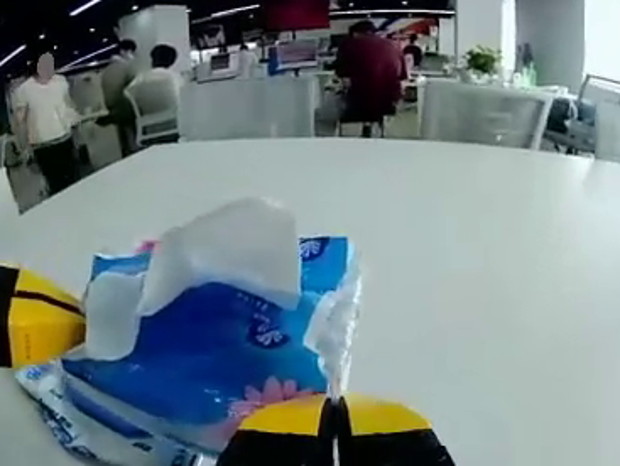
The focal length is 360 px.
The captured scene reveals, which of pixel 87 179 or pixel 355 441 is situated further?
pixel 87 179

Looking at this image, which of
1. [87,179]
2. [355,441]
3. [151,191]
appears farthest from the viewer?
[87,179]

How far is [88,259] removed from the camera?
0.433m

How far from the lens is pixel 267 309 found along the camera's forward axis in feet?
0.408

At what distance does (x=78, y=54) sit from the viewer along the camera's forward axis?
4652mm

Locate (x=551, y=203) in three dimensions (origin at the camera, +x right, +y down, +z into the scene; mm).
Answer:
(386, -48, 478)

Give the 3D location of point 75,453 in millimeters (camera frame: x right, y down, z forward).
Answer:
(-171, 157, 178)

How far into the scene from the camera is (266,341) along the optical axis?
0.120 metres

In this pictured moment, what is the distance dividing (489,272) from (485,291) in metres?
0.034

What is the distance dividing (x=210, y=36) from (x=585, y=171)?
3.663m

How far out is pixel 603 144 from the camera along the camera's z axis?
75.2cm

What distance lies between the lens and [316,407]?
0.102 meters

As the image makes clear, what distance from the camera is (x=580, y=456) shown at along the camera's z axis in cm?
14.6

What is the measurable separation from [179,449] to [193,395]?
107 mm

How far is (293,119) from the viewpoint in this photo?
1.162 meters

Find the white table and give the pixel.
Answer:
(568,331)

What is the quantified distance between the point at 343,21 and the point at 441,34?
1.568 m

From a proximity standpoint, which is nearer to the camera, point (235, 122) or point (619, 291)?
point (619, 291)

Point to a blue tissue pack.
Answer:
(213,340)
